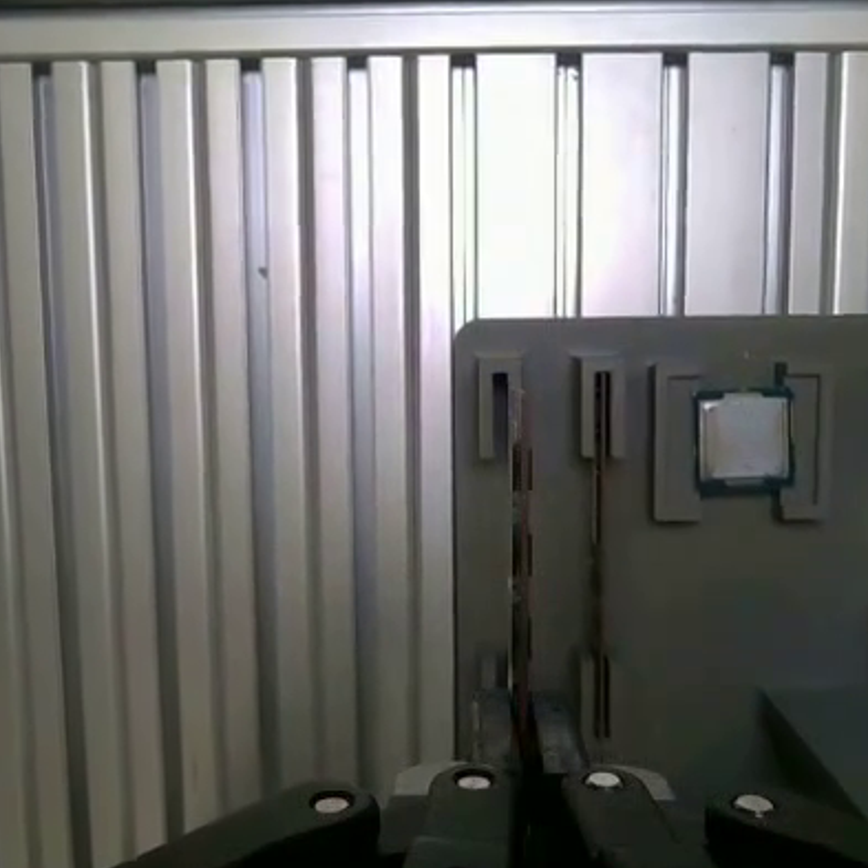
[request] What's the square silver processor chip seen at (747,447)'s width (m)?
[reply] I'd say 0.033 meters.
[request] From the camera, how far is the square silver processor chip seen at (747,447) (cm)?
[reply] It's roughly 31.2 centimeters from the lens.
